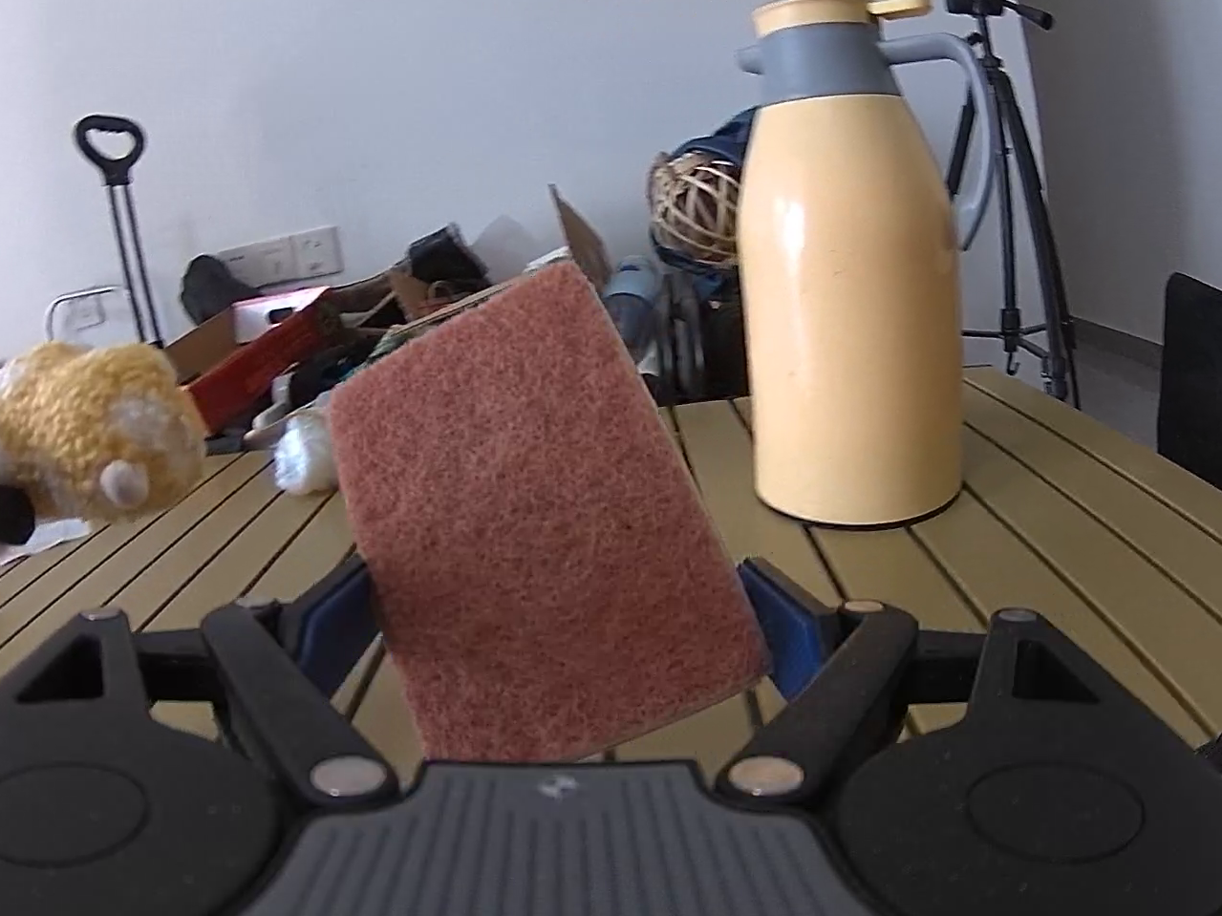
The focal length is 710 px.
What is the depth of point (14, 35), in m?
1.175
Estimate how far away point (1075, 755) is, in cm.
4.9
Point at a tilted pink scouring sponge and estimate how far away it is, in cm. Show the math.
Pixel: (550, 515)
Edge pixels: (375, 594), (683, 462)
Size in the image = √((683 - 375)² + (594 - 462)²) = 335 px
Actual size ≈ 6.0 cm
Depth = focal length × actual size / size in the image = 710 × 6.0 / 335 = 12.7 cm
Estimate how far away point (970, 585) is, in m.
0.314
